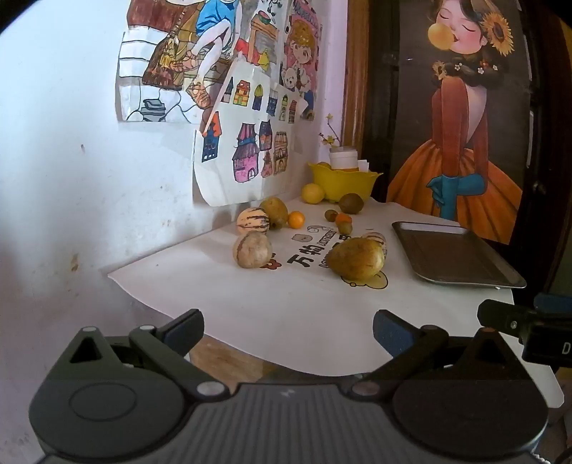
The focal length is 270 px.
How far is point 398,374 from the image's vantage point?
0.06 m

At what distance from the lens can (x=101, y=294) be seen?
0.840ft

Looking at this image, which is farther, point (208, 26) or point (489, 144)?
point (489, 144)

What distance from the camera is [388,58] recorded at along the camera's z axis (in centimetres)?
81.3

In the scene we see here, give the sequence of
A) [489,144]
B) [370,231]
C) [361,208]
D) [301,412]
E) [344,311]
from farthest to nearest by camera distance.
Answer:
1. [489,144]
2. [361,208]
3. [370,231]
4. [344,311]
5. [301,412]

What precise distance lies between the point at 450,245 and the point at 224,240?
437 millimetres

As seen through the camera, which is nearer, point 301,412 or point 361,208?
point 301,412

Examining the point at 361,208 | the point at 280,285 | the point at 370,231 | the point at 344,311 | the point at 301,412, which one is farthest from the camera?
the point at 361,208

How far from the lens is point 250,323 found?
0.746 ft

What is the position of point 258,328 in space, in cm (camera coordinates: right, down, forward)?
(-2.6, 7.1, 22.2)

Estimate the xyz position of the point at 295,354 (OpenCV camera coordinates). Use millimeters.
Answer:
(6, 84, 197)

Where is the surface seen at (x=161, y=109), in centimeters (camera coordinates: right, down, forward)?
(-16.0, -17.5, 27.5)

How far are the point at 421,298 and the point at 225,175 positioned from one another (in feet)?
1.16

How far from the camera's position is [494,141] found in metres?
0.74

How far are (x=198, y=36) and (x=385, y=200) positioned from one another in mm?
930

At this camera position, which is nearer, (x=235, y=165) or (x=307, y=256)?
(x=307, y=256)

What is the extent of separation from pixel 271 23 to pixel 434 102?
2.396 ft

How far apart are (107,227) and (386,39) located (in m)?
1.16

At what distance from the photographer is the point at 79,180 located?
0.20 meters

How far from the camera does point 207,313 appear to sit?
230 mm

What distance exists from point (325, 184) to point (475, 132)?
0.69m

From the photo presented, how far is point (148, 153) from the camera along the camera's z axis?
0.28 m

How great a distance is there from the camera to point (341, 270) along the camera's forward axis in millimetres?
312
